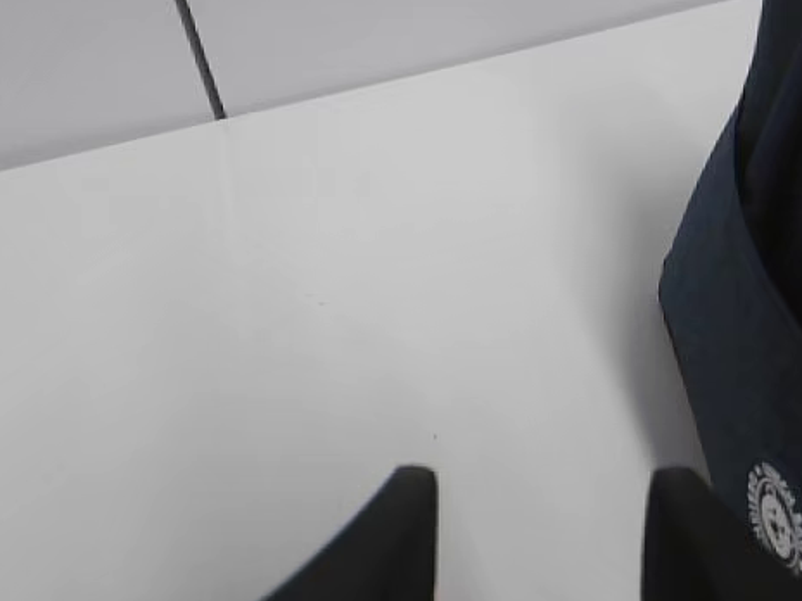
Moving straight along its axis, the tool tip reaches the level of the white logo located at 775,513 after 4.4 in.
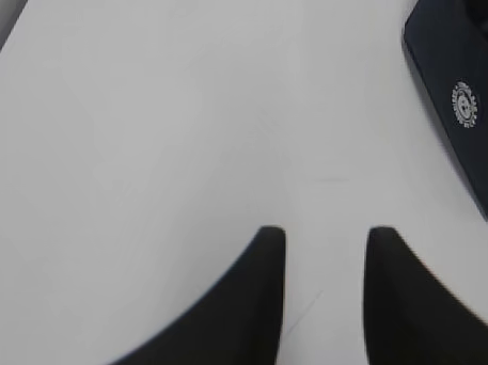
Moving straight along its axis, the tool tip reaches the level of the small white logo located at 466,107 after 10.2 in.
